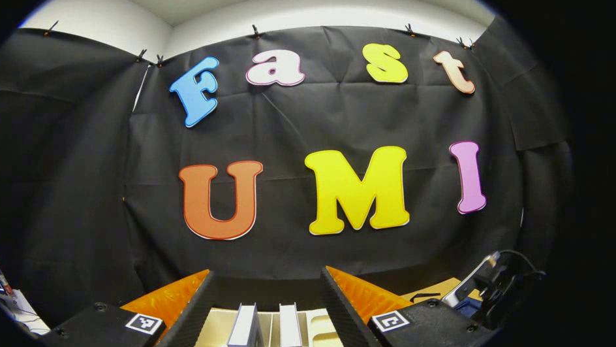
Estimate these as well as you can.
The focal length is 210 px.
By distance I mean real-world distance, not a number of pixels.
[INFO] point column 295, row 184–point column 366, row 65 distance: 59.4 cm
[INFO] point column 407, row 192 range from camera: 65.7 cm
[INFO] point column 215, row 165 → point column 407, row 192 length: 64.7 cm
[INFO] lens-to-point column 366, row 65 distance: 70.3 cm
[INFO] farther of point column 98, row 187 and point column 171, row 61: point column 171, row 61
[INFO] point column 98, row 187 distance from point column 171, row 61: 72.9 cm
